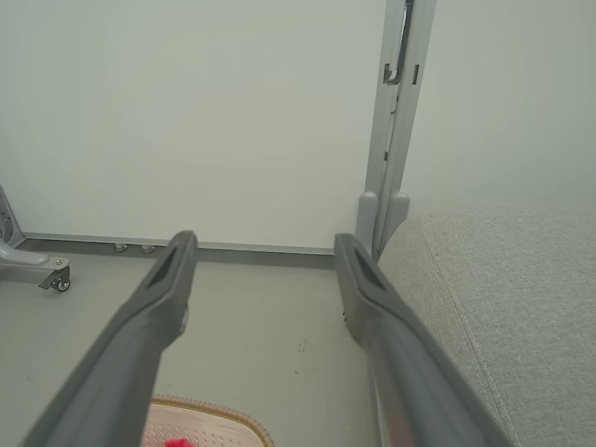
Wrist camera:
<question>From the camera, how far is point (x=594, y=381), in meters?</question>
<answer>0.268 meters.</answer>
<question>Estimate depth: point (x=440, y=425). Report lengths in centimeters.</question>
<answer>6.1 centimeters.</answer>
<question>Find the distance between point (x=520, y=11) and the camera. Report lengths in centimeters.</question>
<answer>61.4 centimeters.</answer>
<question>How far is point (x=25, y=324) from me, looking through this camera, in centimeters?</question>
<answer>71.5 centimeters.</answer>
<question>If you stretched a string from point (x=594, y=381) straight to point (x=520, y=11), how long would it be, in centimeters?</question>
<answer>61.0 centimeters.</answer>
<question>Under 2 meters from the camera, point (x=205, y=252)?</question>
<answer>Yes.</answer>
